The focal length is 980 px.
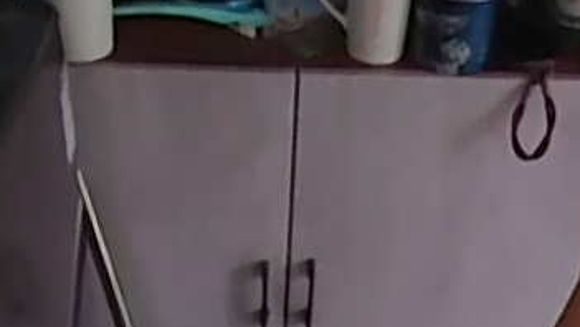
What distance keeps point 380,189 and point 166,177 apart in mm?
291

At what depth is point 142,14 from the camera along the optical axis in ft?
4.241

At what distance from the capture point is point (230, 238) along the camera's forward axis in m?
1.374

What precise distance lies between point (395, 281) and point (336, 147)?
0.260 metres

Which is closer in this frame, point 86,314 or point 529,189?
point 529,189

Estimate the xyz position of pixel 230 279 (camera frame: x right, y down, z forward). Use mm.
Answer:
(-83, 165, 1404)

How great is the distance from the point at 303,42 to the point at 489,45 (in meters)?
0.257

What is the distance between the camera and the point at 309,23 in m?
1.333

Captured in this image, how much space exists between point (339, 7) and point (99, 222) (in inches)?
16.31

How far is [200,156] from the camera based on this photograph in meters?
1.310

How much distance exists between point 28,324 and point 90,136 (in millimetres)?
320

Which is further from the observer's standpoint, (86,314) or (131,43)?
(86,314)

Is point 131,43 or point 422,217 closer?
point 131,43

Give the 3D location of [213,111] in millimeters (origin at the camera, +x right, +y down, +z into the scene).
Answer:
(-98, -68, 1286)

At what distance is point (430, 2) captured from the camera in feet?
3.921

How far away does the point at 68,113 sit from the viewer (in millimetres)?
1064

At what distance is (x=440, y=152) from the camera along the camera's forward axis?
1307mm

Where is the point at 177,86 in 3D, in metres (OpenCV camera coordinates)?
(-0.141, -0.098, 1.256)

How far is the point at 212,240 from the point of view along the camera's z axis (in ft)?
4.478

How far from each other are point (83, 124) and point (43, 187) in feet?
0.288

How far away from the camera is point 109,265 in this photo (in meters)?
1.358
